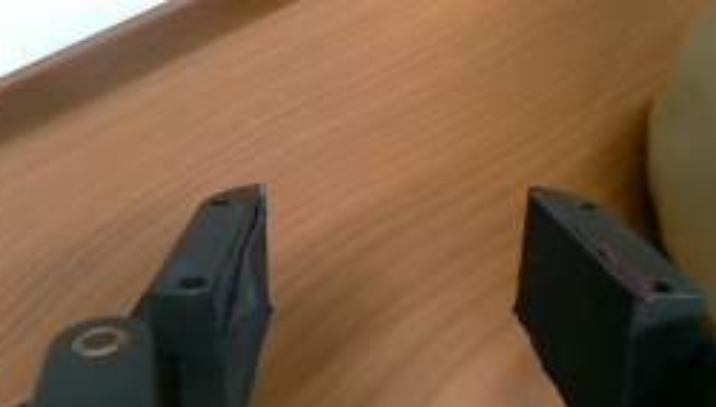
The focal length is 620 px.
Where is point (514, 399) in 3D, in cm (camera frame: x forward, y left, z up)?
(14.2, -3.5, -4.5)

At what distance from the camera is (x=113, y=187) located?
5.34 inches

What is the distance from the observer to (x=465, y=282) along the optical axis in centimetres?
14.7

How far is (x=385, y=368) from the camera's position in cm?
13.8

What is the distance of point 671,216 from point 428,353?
0.195 feet

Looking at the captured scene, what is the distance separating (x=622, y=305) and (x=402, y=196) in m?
0.078

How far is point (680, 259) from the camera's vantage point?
0.126 meters

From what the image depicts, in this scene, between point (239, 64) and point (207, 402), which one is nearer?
point (207, 402)

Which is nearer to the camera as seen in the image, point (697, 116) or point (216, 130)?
point (697, 116)

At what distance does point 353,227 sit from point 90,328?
0.081 metres

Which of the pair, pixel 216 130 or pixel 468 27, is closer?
pixel 216 130

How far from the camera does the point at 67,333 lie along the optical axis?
2.69 inches

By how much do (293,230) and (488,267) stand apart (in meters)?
0.047

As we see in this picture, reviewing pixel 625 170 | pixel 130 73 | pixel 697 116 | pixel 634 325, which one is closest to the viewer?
pixel 634 325

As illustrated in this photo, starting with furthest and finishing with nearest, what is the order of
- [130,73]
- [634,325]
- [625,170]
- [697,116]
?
1. [625,170]
2. [130,73]
3. [697,116]
4. [634,325]

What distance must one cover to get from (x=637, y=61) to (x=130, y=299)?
0.146m

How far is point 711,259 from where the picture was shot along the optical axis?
124 millimetres

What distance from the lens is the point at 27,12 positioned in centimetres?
14.4

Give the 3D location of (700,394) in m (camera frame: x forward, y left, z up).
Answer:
(0.072, -0.039, -0.022)

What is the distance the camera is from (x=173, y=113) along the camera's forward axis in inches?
5.62

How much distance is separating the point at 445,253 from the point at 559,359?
5.8 centimetres

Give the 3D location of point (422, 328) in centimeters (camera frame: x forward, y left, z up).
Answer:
(14.2, -1.5, -2.8)

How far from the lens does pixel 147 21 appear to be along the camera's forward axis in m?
0.136
